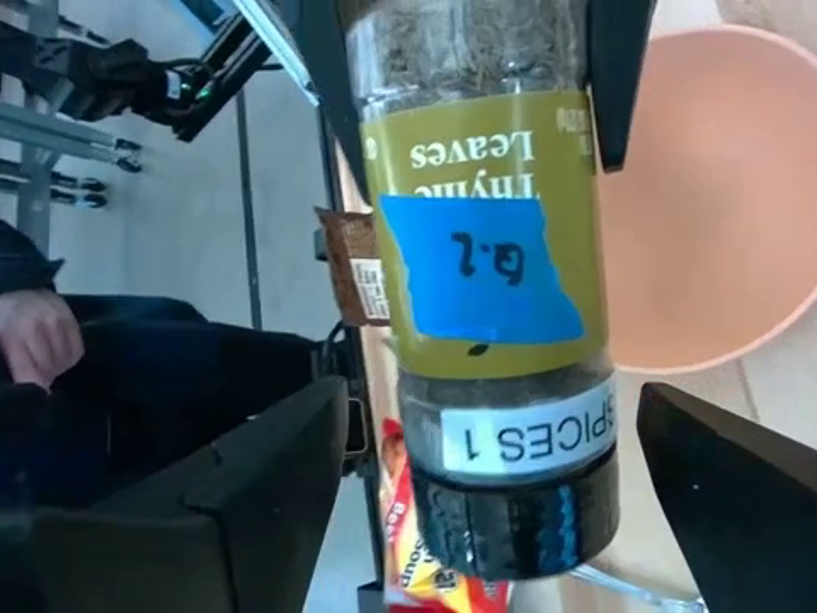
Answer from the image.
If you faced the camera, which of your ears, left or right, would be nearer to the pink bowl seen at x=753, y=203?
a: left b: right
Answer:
a
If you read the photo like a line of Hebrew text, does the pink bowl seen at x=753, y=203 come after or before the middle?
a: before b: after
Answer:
a
